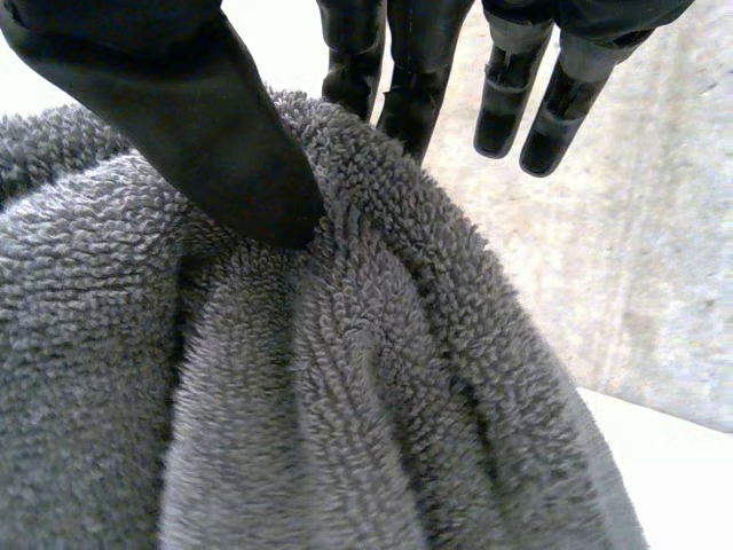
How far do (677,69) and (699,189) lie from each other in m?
0.154

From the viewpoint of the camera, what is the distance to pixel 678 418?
0.569 metres

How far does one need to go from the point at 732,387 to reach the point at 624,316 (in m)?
0.138

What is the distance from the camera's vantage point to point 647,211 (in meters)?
0.586

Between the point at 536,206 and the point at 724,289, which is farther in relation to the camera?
the point at 536,206

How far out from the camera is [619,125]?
605mm

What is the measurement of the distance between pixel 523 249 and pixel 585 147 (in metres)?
0.168

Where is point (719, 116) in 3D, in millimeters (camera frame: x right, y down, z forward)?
(427, -185, 534)

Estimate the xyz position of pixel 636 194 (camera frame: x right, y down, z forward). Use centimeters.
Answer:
(36.4, -10.2, 59.5)

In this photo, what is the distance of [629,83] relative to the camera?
1.953 ft

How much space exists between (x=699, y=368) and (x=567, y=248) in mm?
220

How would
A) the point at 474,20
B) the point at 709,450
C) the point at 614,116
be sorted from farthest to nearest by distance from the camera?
the point at 474,20 > the point at 614,116 > the point at 709,450

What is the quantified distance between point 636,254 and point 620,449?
0.847ft

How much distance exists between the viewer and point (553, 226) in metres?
0.668

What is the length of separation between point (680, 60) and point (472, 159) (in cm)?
29.9

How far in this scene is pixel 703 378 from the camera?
55.2 cm

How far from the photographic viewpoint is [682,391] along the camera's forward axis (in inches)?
22.36

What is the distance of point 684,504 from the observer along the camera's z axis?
1.288 ft

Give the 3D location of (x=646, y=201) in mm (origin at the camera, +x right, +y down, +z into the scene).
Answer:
(373, -92, 587)

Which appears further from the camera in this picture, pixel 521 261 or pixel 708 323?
pixel 521 261

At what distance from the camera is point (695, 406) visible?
0.558 m

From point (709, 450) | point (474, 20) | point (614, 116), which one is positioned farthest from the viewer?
point (474, 20)

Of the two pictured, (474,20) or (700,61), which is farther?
(474,20)
